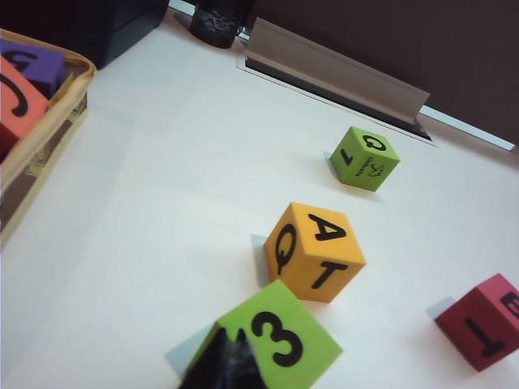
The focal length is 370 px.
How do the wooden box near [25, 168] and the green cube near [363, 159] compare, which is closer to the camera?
the wooden box
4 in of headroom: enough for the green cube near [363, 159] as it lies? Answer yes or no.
yes
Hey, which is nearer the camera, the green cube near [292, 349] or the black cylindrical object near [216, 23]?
the green cube
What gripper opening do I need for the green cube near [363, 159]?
3 in
